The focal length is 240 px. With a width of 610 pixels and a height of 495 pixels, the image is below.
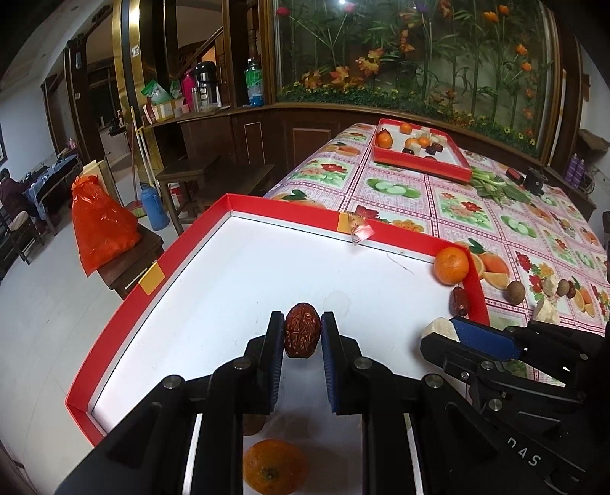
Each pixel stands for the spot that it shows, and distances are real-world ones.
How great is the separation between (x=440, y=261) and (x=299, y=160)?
135.9cm

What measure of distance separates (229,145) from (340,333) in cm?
141.5

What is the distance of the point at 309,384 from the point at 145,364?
120 mm

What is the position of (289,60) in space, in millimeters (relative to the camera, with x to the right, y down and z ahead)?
(-75, -1163, 1022)

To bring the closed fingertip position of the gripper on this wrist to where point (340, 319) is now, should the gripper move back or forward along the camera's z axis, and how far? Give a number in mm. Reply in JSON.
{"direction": "forward", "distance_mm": 36}

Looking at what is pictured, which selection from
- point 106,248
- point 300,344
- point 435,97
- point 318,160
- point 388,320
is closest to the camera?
point 300,344

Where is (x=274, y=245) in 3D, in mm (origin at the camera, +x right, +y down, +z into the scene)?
(-26, -11, 223)

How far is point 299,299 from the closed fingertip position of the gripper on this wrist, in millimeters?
49

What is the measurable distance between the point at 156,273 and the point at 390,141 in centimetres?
49.4

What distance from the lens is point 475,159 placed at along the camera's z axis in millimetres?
474

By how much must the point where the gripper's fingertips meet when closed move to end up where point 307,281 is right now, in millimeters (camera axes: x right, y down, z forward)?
(5, -15, 63)

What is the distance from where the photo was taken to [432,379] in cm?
6.5

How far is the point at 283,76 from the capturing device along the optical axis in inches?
43.32

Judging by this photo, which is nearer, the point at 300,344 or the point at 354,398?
the point at 354,398

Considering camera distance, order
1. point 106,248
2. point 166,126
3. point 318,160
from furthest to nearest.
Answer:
point 166,126, point 106,248, point 318,160

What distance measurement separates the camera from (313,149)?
1309mm

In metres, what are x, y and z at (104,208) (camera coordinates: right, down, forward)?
(-0.630, -0.156, 0.538)

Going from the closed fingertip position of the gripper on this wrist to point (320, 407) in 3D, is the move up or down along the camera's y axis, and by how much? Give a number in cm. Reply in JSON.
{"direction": "down", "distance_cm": 5.4}

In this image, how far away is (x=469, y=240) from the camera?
24.6 centimetres

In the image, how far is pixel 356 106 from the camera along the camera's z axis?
107.7 centimetres

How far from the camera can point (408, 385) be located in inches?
2.75

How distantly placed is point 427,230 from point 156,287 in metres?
0.298

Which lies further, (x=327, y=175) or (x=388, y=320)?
(x=327, y=175)

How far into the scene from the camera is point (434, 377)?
0.216ft

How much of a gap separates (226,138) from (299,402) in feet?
4.762

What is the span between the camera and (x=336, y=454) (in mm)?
96

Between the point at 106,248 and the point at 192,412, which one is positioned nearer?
the point at 192,412
